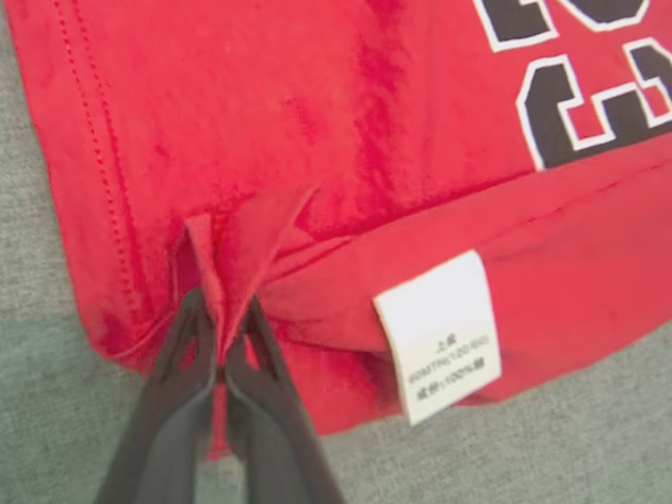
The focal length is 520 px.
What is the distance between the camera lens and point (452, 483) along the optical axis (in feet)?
0.496

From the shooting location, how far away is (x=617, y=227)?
0.568 feet

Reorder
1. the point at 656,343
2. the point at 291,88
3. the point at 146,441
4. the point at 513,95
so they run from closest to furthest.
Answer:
the point at 146,441 → the point at 291,88 → the point at 513,95 → the point at 656,343

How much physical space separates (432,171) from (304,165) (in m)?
0.039

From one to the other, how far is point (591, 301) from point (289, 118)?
100 mm

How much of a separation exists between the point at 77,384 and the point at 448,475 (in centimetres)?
10.4

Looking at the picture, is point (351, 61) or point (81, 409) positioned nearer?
point (81, 409)

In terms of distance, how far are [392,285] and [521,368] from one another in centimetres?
5.3

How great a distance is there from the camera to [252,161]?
0.131m

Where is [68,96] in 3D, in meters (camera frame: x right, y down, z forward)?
(-0.061, -0.037, 0.111)

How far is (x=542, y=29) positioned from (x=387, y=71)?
0.063 m

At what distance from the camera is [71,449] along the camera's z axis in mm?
103

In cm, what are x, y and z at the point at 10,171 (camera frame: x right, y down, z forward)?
(-7.3, -1.9, 10.4)

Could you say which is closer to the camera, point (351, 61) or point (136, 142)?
point (136, 142)

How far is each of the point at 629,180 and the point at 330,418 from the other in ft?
0.390

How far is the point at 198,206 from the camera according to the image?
4.80 inches

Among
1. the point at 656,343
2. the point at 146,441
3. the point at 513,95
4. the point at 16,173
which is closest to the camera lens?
the point at 146,441

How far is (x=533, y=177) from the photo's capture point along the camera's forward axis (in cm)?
16.9

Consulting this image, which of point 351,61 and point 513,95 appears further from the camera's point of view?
point 513,95

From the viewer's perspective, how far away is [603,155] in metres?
0.185

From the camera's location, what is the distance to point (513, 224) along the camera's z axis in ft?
0.498

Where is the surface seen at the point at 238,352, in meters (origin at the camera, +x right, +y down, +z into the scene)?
(-0.016, 0.016, 0.084)

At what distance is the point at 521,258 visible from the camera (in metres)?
0.152
